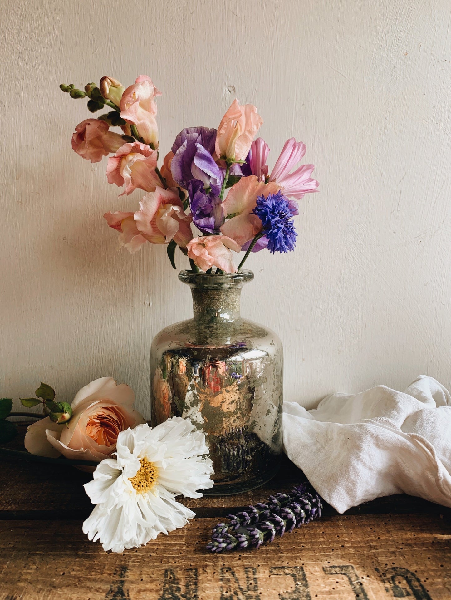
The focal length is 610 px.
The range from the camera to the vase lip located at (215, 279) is 39.3 centimeters.
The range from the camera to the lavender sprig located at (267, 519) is 36.7 centimeters.
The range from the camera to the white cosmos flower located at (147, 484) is 35.3 centimeters.
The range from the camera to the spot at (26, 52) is 45.4 centimeters.
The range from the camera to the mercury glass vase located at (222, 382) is 38.8 centimeters.
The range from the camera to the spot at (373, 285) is 49.5 centimeters.
